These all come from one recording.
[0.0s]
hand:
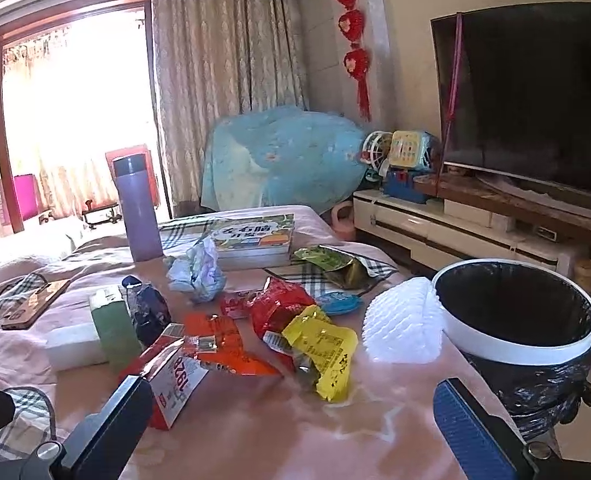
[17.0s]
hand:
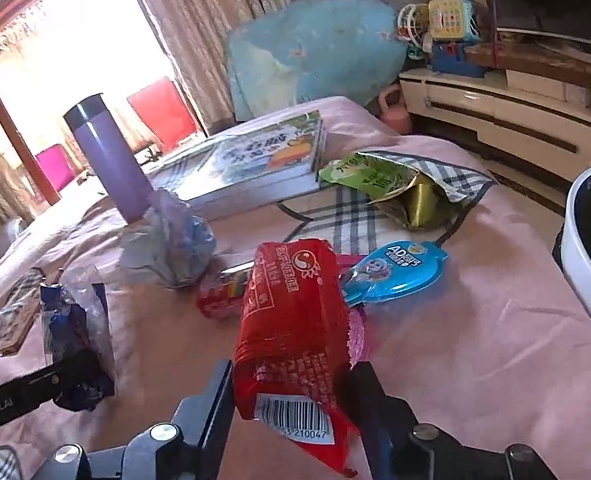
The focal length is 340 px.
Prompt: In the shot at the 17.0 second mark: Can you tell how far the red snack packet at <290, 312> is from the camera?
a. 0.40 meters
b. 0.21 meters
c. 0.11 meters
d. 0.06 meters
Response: c. 0.11 meters

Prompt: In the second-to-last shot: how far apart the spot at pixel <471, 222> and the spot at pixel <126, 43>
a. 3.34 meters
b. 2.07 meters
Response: a. 3.34 meters

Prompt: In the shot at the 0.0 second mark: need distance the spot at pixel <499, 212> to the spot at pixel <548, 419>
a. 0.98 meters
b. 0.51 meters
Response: a. 0.98 meters

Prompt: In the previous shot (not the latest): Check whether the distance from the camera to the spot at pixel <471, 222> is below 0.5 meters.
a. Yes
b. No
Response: b. No

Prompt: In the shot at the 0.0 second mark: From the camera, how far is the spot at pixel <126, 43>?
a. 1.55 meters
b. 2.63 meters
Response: b. 2.63 meters

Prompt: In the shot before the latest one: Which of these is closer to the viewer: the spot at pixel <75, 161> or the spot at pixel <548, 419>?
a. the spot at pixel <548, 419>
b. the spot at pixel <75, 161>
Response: a. the spot at pixel <548, 419>

